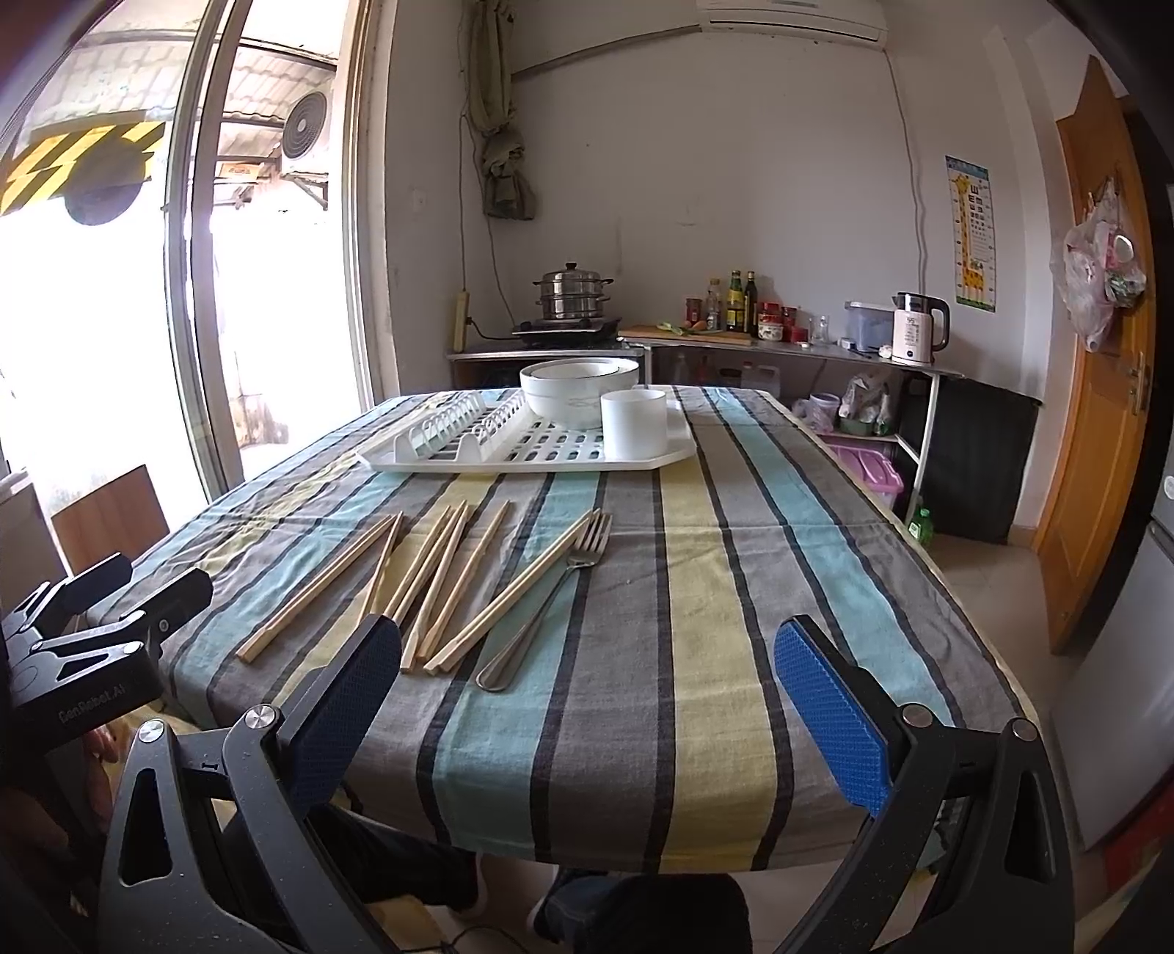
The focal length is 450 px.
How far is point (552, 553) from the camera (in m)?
0.311
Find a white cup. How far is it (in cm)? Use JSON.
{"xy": [635, 426], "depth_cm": 43.4}
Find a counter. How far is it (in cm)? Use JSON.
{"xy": [734, 346], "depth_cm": 128.8}
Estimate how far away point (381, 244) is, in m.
1.189
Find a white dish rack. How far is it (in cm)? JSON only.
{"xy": [514, 448], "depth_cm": 51.3}
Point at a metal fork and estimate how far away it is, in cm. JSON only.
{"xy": [551, 602], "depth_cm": 26.8}
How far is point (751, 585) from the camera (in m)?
0.274
